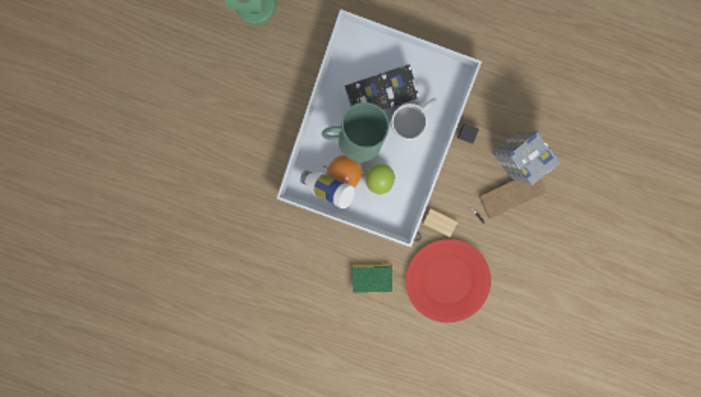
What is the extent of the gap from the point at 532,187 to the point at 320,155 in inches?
18.23

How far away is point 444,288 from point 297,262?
1.103 feet

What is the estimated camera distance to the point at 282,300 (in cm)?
145.1

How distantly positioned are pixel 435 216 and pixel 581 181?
0.324 metres

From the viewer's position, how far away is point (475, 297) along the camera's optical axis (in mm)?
1417

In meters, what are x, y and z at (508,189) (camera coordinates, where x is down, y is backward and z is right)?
(-0.019, -1.379, 0.340)

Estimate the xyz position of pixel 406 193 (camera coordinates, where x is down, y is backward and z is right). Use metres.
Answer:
(-0.009, -1.411, 0.125)

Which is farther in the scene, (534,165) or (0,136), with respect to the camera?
(0,136)

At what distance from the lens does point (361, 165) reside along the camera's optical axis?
4.628ft

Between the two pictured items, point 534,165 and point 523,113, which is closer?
point 534,165

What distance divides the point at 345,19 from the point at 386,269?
537mm

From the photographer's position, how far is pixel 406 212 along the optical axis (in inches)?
55.71

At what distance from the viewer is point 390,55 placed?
1.387 metres

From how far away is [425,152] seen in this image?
4.598ft

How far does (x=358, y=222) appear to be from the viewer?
1395 mm

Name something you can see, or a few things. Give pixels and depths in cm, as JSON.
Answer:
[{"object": "sponge", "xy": [371, 277], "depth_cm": 140.3}, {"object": "box", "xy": [510, 196], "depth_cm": 138.0}, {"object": "mug", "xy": [361, 131], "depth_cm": 134.2}]

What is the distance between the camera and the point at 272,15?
1386 millimetres
